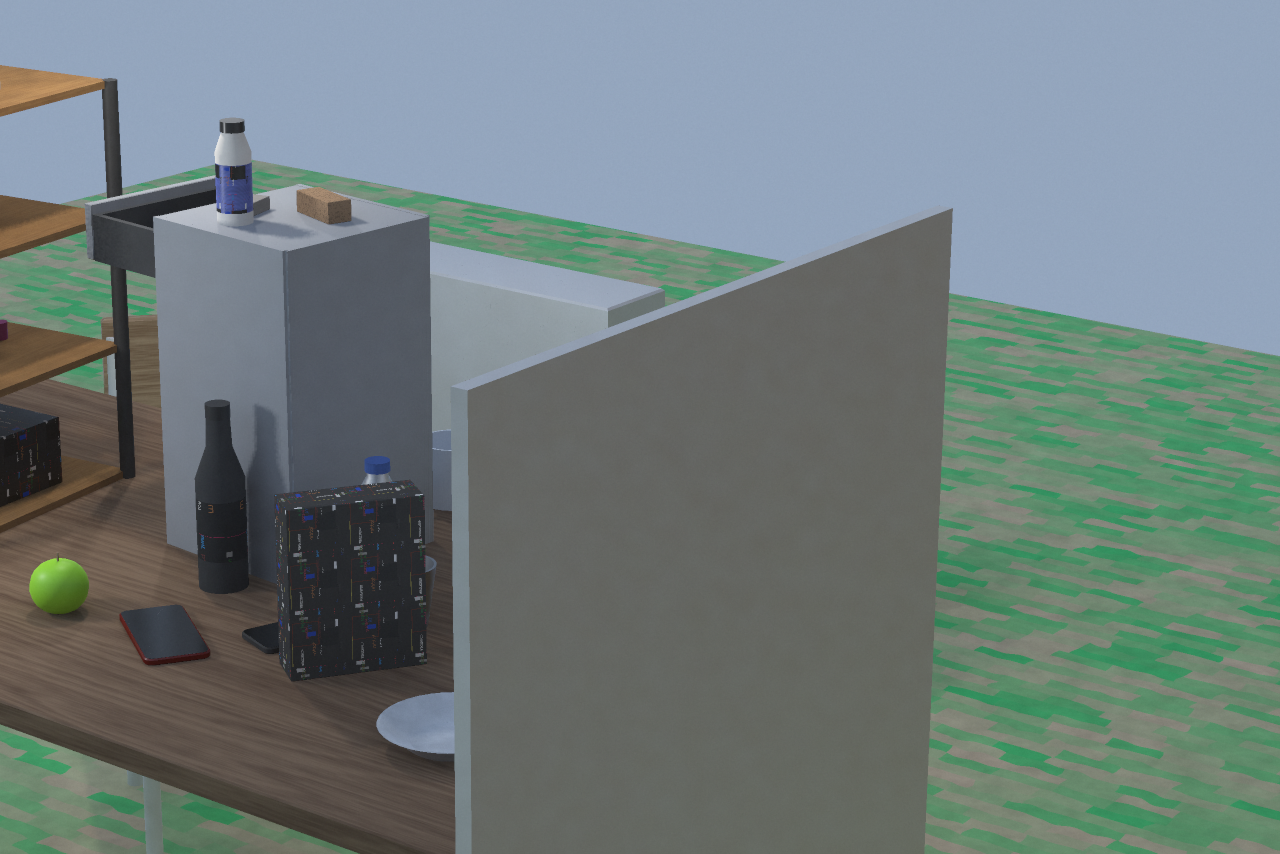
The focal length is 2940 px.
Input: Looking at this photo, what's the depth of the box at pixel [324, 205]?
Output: 12 feet
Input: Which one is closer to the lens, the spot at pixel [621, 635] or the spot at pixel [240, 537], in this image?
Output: The spot at pixel [621, 635]
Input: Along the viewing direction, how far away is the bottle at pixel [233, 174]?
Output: 12 feet
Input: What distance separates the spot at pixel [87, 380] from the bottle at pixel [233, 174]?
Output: 13 feet
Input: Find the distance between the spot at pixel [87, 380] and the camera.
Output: 24 feet
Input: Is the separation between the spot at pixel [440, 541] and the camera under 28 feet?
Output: Yep
